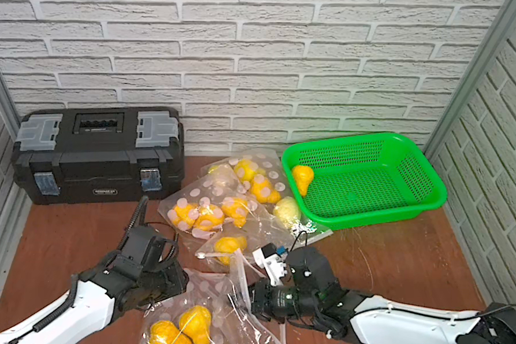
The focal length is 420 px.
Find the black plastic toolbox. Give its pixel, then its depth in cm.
(100, 154), 98.4 cm
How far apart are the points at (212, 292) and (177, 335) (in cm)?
11.8
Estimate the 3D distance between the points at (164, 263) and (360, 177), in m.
0.688
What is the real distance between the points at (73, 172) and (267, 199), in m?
0.492
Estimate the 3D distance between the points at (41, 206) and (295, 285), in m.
0.714
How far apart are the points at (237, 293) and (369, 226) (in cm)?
47.4
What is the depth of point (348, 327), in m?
0.640
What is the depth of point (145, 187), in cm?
104.6
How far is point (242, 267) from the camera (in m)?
0.818
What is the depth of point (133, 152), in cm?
98.9
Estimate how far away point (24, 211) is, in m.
1.125
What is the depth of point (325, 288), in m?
0.692
